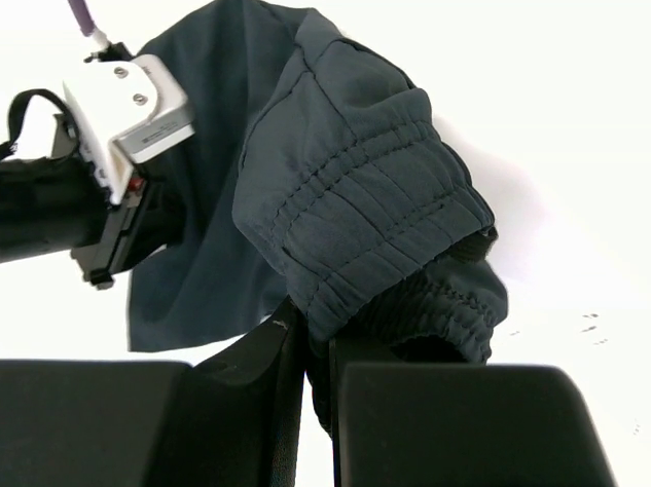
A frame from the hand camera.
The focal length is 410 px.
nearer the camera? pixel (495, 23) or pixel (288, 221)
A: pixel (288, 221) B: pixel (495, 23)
A
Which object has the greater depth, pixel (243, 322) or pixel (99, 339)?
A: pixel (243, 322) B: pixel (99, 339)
B
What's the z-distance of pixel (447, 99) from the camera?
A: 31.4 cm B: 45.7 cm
A
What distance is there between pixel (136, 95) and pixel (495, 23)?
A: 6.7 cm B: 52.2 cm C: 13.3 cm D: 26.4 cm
D
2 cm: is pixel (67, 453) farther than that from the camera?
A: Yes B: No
A
